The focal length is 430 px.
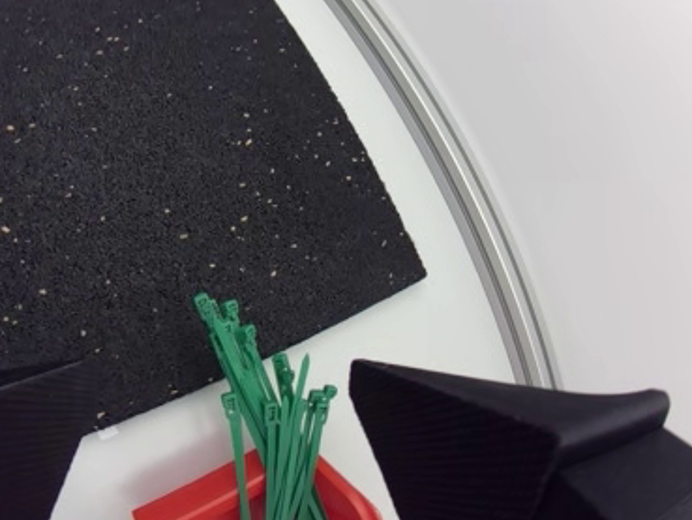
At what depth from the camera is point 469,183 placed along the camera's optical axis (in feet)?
1.440

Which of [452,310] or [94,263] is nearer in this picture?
[94,263]

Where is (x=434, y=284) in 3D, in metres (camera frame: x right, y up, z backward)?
(0.090, -0.024, -0.426)

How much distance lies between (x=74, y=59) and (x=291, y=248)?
0.865ft

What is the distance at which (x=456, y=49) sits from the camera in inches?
16.66

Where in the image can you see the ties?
(276,468)

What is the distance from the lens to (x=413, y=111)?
0.457 meters

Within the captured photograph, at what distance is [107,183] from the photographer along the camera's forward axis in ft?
0.946

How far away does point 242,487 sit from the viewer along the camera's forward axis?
0.228 meters

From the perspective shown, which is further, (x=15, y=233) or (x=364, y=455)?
(x=364, y=455)

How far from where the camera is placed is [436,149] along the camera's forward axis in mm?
457

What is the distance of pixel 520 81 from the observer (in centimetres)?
38.1

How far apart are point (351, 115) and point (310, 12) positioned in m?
0.152

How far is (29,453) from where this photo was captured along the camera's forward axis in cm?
6.3

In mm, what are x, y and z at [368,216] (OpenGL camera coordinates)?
(21, 39, -392)

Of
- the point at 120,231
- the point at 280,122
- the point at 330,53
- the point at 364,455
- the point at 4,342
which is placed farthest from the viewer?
the point at 330,53

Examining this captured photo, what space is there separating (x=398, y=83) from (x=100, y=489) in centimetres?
49.1

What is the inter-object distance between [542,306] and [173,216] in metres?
0.397
